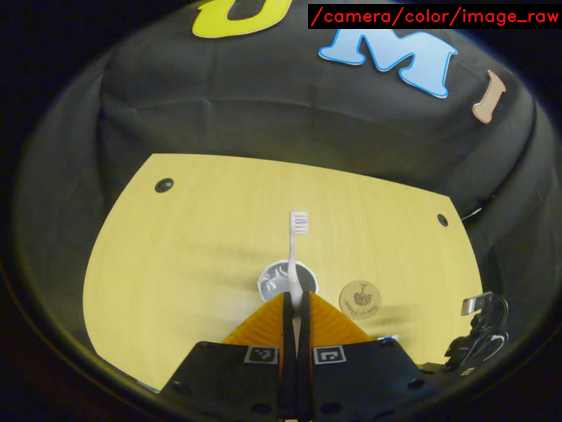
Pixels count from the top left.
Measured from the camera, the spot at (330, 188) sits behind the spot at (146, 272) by 21.3 cm.
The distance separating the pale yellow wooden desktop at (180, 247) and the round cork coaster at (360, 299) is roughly 37.1 cm.
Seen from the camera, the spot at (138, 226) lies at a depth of 34.2 cm.
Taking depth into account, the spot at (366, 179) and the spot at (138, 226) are 66.5 cm apart.
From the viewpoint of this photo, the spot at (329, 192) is 48.0 cm away.
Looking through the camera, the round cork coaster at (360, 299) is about 29.0 cm away.
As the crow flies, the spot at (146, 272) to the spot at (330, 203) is 45.7 cm.
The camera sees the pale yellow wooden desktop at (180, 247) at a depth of 32.9 cm.
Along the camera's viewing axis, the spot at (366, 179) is 54.6 cm out.
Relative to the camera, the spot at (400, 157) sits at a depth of 50.9 cm.
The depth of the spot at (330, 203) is 45.3 cm.
